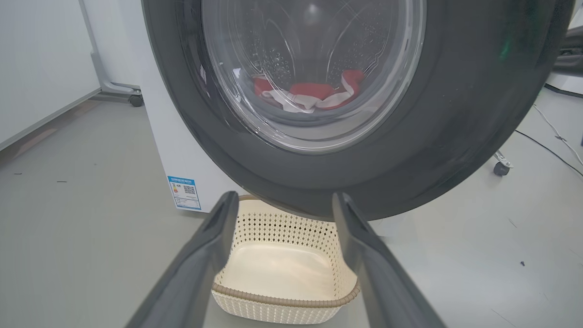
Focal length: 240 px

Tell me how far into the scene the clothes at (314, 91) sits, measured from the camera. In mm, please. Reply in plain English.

The camera is 469 mm from the clothes at (314, 91).

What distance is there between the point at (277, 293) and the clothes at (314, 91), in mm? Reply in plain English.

423 mm

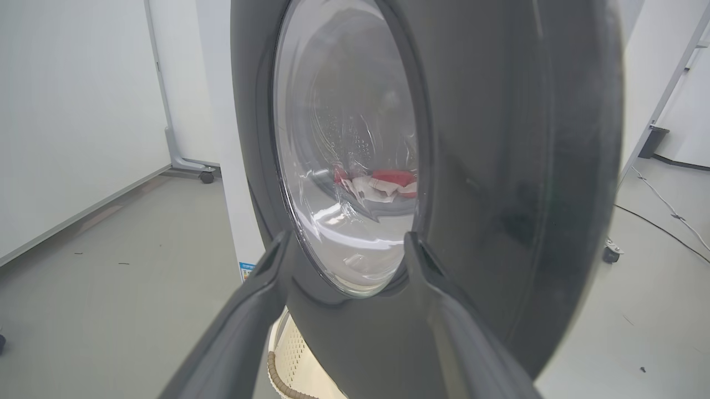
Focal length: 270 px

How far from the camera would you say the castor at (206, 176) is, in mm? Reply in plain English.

The depth is 1196 mm.

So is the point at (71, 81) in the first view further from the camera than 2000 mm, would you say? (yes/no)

No.

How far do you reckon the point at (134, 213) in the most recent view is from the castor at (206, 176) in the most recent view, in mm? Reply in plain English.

It's about 319 mm.

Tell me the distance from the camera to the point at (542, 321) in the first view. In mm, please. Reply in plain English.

It's roughly 476 mm from the lens.

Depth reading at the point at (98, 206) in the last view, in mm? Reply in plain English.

I'd say 894 mm.

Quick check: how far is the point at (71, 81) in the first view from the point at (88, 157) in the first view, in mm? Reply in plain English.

They're about 387 mm apart.

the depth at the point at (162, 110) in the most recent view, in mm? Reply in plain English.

I'd estimate 1065 mm.

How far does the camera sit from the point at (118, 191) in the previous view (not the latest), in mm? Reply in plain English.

Roughly 679 mm.

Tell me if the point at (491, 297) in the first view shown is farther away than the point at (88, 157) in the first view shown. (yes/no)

No.

